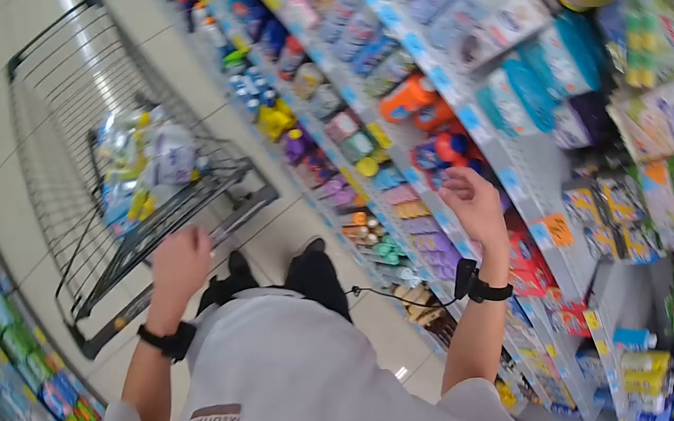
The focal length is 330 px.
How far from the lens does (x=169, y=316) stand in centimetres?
41.1

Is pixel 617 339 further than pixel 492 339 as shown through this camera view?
Yes

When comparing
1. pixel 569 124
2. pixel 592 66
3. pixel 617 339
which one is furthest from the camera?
pixel 617 339

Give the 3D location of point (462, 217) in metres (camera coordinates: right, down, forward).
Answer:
(0.200, 0.013, 0.494)

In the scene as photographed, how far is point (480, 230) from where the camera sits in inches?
18.57

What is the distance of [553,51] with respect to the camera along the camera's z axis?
1.379 ft

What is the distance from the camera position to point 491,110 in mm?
524

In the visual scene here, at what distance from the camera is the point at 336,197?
127.8cm

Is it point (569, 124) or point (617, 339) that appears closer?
point (569, 124)

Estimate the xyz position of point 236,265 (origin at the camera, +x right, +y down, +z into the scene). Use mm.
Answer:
(-451, 255, 1408)

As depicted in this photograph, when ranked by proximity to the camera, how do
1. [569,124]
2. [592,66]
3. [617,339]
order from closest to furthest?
[592,66]
[569,124]
[617,339]

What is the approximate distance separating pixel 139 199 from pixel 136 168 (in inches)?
3.78

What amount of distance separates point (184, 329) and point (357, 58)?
2.322 ft

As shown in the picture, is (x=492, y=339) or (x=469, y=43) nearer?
(x=492, y=339)

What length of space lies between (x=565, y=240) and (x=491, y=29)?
18.51 inches

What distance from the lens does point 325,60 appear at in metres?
0.807

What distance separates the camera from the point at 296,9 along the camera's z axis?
0.738 meters

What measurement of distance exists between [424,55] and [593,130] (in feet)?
1.423

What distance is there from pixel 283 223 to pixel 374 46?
3.178 ft

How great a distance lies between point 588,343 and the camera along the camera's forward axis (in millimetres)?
908

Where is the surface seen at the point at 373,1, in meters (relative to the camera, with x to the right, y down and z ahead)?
(0.070, -0.401, 0.532)

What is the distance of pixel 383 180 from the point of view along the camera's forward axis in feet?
3.631

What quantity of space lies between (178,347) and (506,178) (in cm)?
66.9
